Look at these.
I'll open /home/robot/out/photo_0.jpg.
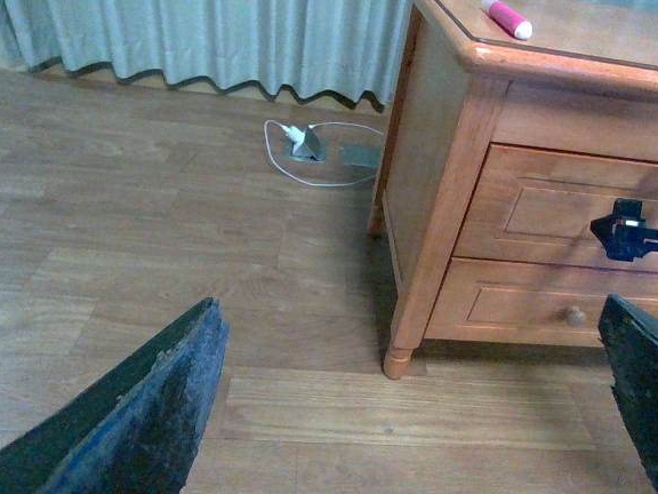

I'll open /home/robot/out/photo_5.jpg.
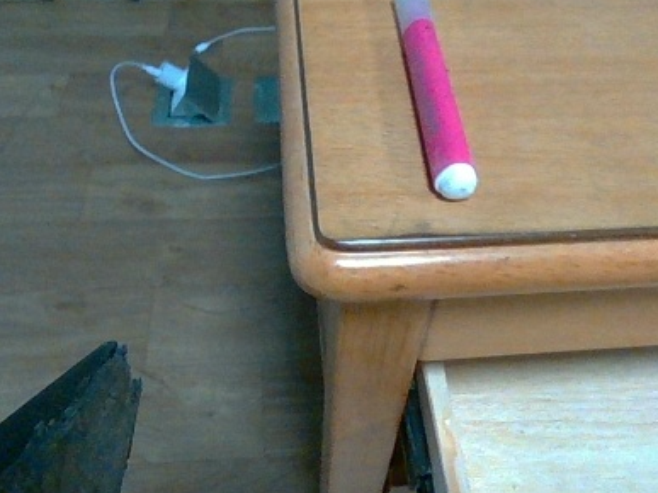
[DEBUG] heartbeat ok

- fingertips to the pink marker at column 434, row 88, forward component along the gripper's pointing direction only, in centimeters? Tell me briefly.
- Around 18 cm forward.
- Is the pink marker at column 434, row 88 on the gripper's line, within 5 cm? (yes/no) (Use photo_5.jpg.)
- Yes.
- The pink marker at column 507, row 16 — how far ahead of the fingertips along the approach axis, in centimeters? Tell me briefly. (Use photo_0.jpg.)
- Approx. 39 cm.
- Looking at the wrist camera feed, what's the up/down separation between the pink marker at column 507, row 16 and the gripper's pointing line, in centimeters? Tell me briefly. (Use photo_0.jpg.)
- Jog 3 cm up.
